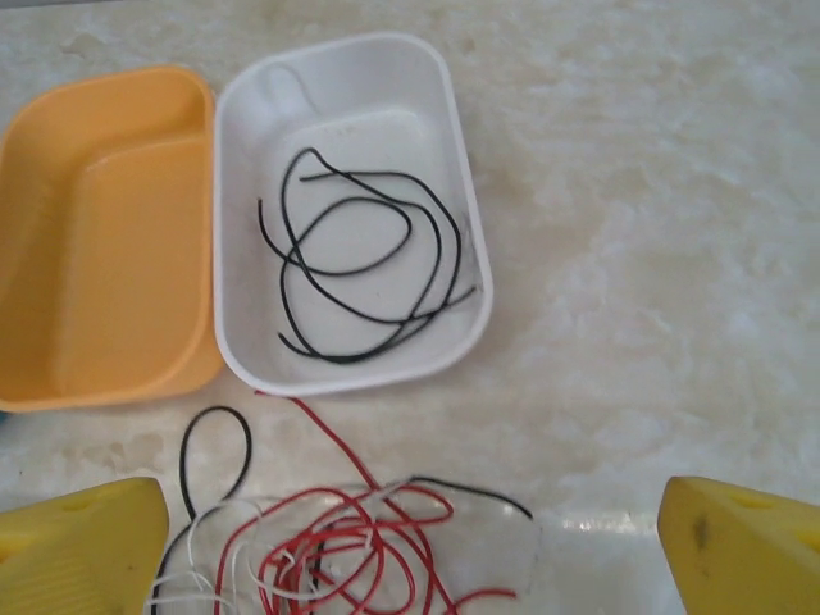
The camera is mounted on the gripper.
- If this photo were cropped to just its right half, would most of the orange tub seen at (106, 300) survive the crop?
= no
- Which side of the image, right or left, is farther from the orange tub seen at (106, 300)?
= right
